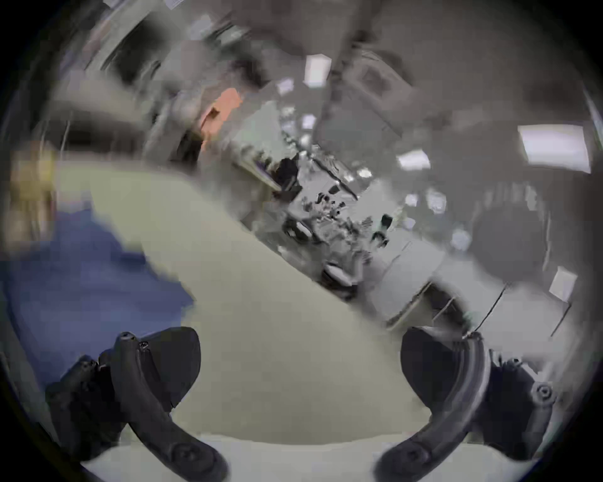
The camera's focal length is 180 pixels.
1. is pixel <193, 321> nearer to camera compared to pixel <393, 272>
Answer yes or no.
yes
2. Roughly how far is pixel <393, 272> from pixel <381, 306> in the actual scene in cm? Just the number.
71
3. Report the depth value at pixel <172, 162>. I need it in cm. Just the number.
208
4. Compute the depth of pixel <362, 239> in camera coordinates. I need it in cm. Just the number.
251
